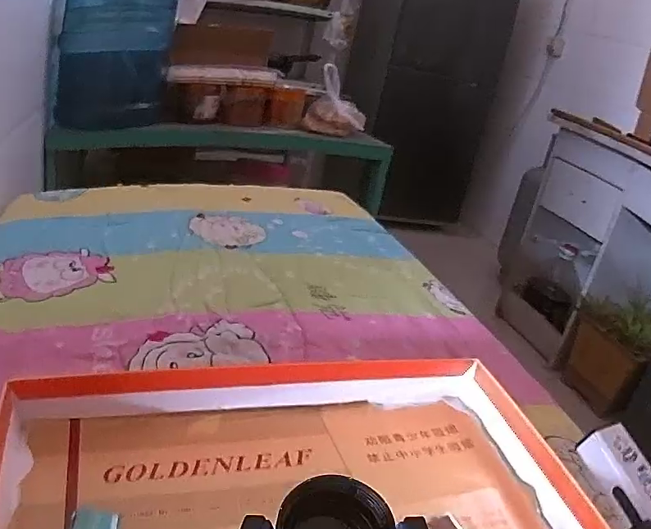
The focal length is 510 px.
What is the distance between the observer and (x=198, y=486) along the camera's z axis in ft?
0.76

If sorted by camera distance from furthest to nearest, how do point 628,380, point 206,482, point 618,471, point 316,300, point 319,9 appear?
1. point 319,9
2. point 628,380
3. point 316,300
4. point 206,482
5. point 618,471

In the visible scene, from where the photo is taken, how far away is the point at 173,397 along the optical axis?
27.2 centimetres

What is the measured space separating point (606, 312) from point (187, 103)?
1258 millimetres

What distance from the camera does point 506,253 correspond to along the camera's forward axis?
6.396 feet

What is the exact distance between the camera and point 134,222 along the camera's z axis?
553 mm

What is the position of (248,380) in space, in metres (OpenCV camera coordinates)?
(-0.045, 0.066, 0.285)

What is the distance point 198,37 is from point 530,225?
3.843ft

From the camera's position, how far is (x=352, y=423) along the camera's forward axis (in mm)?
298

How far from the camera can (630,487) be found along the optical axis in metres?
0.14

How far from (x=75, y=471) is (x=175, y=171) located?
1676 millimetres

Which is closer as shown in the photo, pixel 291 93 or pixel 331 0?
pixel 291 93

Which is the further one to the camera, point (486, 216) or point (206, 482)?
point (486, 216)

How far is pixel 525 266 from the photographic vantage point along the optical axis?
167.8 cm

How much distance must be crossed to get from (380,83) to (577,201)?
41.42 inches

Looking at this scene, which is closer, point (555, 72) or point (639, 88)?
point (639, 88)

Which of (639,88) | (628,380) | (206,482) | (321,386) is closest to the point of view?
(206,482)

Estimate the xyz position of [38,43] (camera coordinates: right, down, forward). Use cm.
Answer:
(-51.3, -44.4, 76.7)

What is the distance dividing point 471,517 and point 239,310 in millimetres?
242

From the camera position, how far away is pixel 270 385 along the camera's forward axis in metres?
0.29

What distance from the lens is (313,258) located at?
0.53m

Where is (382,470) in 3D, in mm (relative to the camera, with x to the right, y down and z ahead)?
(32, 114, 265)

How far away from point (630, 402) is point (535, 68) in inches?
66.74
